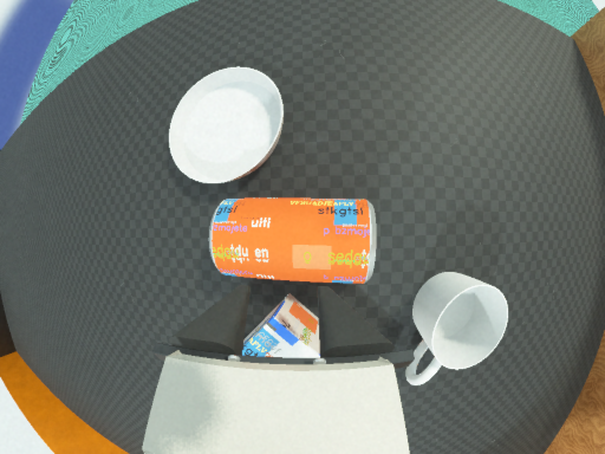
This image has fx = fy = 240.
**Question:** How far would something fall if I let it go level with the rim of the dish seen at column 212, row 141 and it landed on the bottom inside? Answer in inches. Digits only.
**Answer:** 0.8

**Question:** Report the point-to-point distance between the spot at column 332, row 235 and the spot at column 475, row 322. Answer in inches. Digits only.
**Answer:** 7.1

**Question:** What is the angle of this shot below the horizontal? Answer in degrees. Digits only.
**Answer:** 82

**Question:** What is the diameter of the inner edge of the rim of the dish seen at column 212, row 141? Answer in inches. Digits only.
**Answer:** 4.9

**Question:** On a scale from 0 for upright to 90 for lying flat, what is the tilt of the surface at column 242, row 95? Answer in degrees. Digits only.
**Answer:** 90

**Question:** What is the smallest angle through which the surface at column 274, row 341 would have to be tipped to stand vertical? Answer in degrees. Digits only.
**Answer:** 90

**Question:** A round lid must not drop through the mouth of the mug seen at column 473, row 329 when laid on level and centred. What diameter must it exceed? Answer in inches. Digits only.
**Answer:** 2.9

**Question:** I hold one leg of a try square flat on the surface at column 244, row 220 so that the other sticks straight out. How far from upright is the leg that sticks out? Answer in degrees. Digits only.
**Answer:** 27

